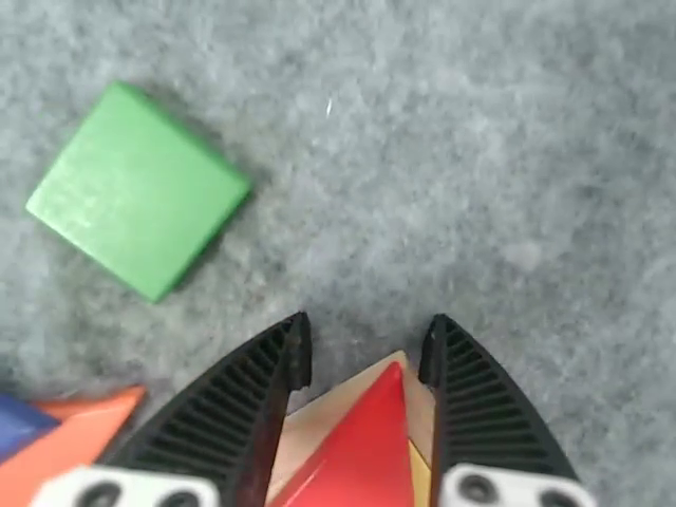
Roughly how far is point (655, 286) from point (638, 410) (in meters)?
0.037

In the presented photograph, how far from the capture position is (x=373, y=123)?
4.84 inches

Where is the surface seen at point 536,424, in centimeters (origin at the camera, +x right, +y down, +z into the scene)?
(3.7, 3.2, 8.8)

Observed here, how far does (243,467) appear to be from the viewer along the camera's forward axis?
0.264 feet

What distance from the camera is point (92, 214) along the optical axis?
0.377 feet

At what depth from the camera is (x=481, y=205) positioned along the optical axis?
127 millimetres

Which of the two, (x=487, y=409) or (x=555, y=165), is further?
(x=555, y=165)

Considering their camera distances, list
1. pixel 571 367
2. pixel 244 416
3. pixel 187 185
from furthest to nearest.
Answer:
pixel 571 367 → pixel 187 185 → pixel 244 416

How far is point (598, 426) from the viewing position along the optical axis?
0.139 metres

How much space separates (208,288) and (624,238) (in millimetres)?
113

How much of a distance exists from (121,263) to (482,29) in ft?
0.347

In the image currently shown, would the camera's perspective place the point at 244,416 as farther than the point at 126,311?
No

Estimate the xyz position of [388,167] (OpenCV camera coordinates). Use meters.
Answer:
(0.014, -0.021, 0.125)

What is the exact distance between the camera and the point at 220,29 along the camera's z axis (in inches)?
4.68

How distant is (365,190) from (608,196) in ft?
0.210

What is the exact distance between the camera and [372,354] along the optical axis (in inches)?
5.29

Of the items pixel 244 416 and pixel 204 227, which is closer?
pixel 244 416

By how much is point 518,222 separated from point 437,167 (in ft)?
0.086

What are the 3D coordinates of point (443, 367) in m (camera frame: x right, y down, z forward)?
(0.024, 0.026, 0.105)

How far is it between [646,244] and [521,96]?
0.053 metres

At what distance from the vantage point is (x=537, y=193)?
0.416 ft

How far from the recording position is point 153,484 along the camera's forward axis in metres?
0.071

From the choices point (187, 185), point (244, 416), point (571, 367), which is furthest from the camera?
point (571, 367)
